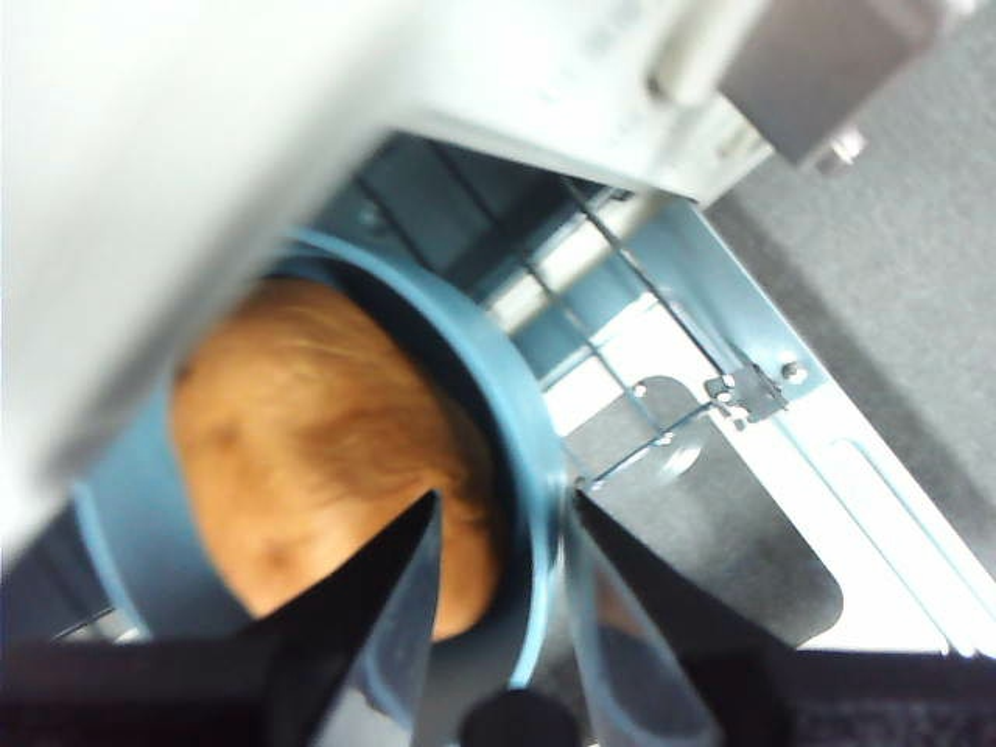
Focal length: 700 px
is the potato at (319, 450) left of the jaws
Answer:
Yes
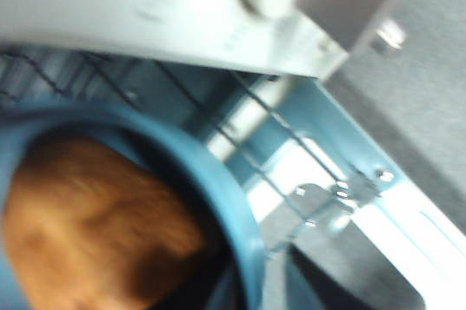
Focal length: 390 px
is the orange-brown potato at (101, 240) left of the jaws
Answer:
Yes
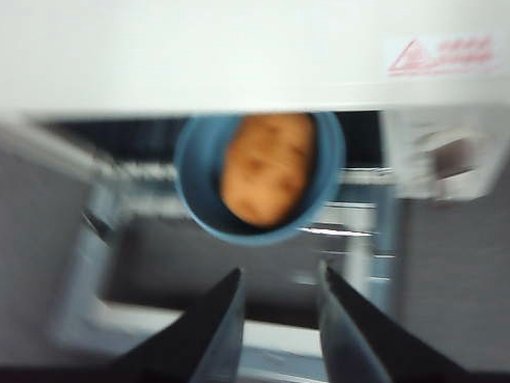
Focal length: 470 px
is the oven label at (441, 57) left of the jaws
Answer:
No
